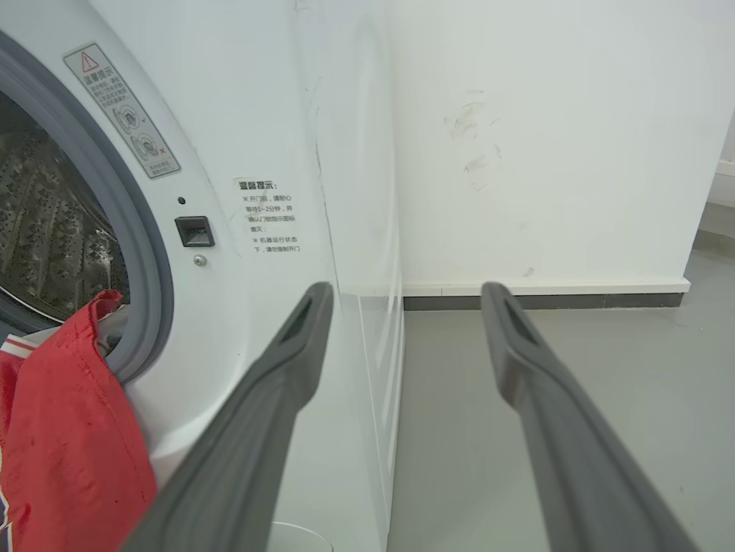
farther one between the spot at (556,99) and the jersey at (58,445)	The spot at (556,99).
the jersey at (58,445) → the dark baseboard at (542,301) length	0.910 m.
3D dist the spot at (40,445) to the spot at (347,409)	0.265 m.
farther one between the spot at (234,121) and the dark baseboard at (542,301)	The dark baseboard at (542,301).
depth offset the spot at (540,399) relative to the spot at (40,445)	-0.260 m.
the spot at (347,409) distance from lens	0.319 m.
